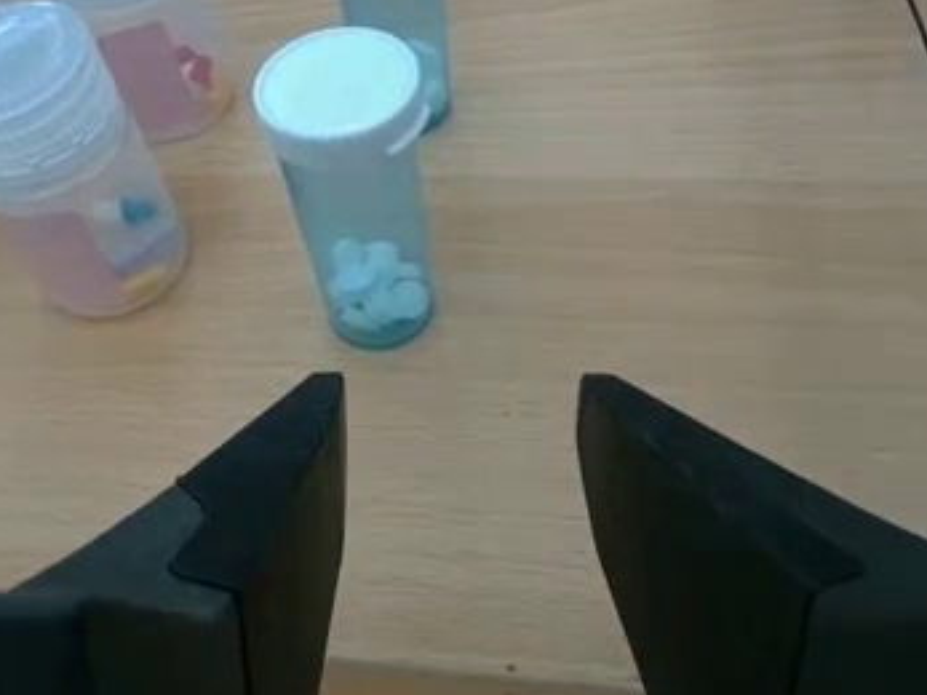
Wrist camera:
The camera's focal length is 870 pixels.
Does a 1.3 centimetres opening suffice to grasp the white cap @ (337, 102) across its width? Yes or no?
no

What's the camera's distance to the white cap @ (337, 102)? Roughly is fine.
about 13 centimetres

